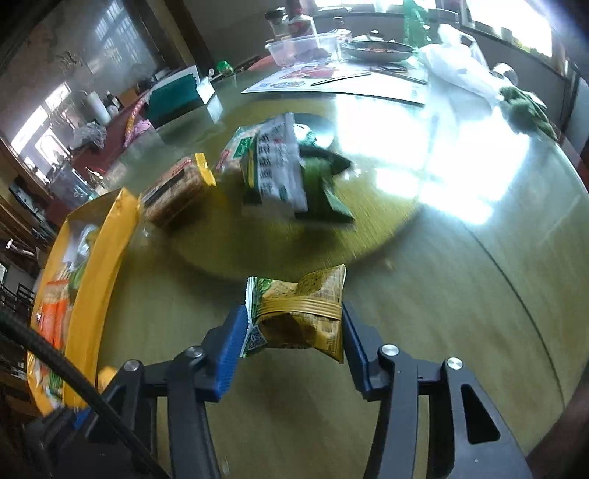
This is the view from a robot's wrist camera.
[request] Depth estimate for pixel (200, 178), please. Give it in cm.
[reply] 18.9
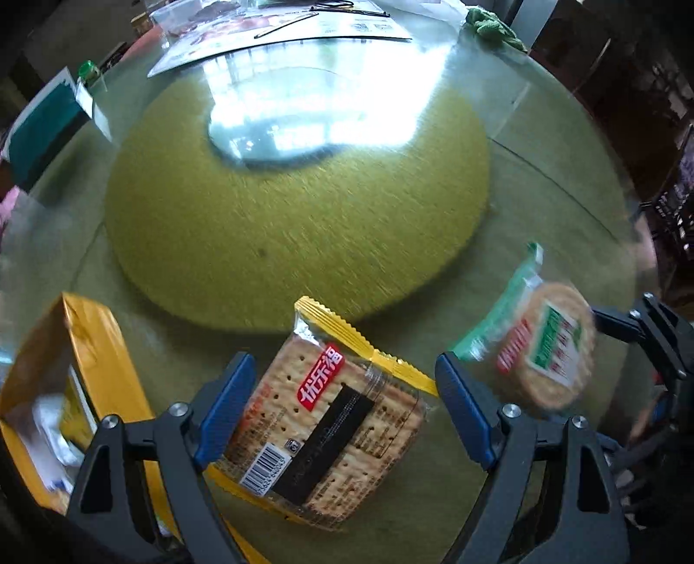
[request] Depth estimate for pixel (443, 101), please. Give it in cm.
[reply] 17.3
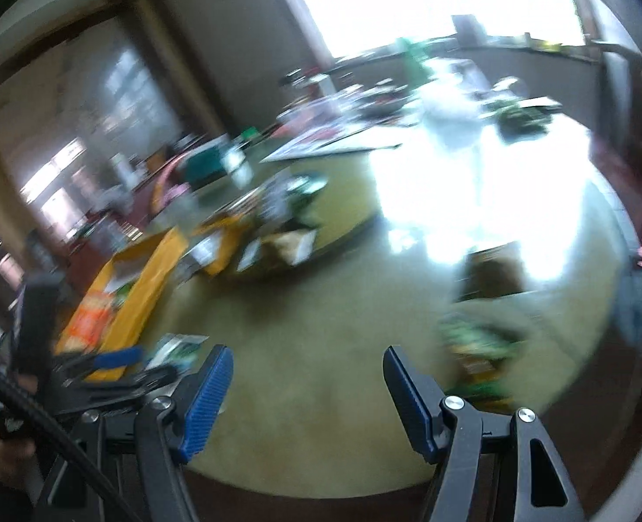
[request] Depth estimate for pixel (279, 202), please. Give it in cm.
[reply] 29.5
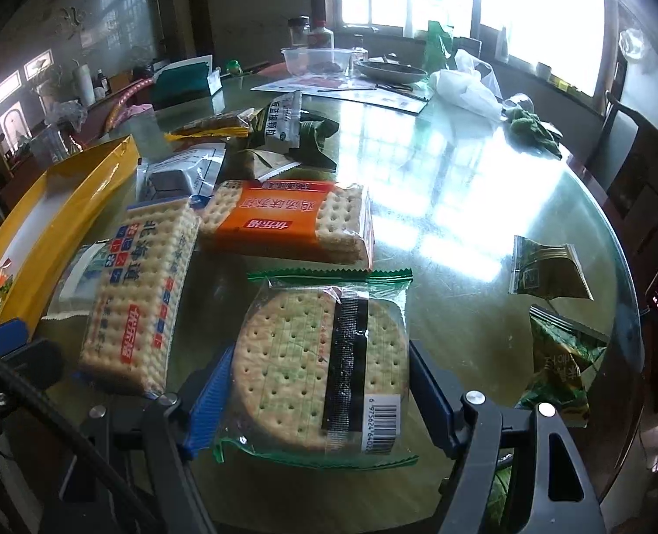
[request] Depth estimate for pixel (362, 51), please. Give it in cm.
[reply] 53.6
